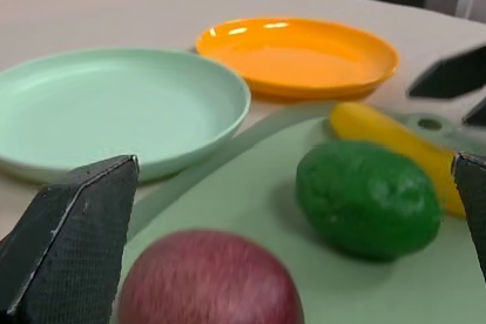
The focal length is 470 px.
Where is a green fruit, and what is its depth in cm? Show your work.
Position in the image: (365, 197)
Endpoints: (297, 177), (440, 224)
Apparent span = sqrt((440 - 297)^2 + (224 - 177)^2) = 151 px
Real span: about 6.8 cm
Distance from the camera = focal length * real span / apparent span = 470 * 6.8 / 151 = 21.2 cm
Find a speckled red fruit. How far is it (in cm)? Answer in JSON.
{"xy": [211, 316], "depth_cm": 13.5}
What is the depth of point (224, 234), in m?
0.16
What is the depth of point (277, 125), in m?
0.34
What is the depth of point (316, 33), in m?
0.52
